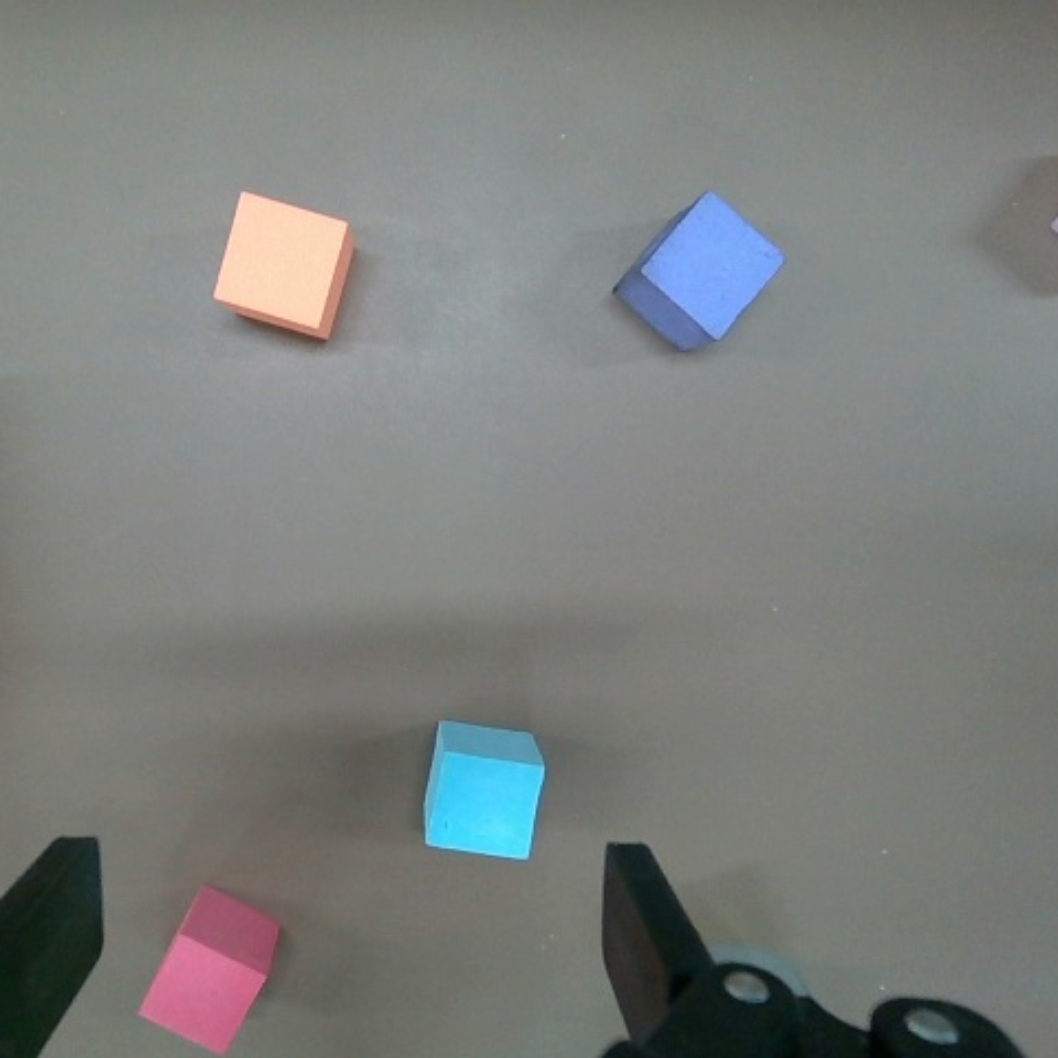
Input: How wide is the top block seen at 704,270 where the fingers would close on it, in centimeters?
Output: Approximately 7.3 cm.
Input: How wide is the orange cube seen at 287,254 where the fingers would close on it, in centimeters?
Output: Approximately 6.3 cm.
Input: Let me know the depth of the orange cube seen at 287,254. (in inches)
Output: Roughly 17.9 in.
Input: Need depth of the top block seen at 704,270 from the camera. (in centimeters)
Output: 46.2 cm.
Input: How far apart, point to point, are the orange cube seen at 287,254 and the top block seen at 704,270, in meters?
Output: Roughly 0.225 m.
